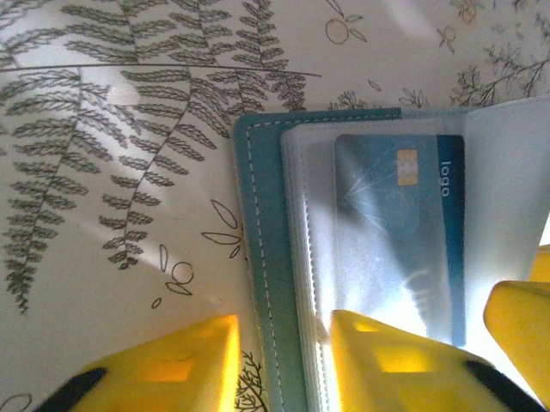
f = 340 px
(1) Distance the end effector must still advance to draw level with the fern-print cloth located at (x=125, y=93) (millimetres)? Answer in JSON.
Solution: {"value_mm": 16}
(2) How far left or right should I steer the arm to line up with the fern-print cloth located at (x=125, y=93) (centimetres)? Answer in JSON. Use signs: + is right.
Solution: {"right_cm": -3.9}
